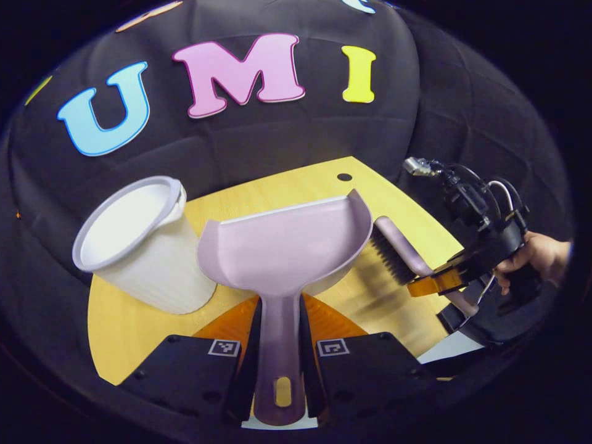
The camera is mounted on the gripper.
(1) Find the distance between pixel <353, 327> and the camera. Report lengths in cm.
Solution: 9.4
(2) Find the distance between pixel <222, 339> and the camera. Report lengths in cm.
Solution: 7.9
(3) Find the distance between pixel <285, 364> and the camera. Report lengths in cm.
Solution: 9.0
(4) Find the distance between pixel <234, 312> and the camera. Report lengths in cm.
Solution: 11.1
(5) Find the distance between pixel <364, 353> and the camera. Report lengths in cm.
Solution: 6.4
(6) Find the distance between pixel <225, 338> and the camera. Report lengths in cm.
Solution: 8.0
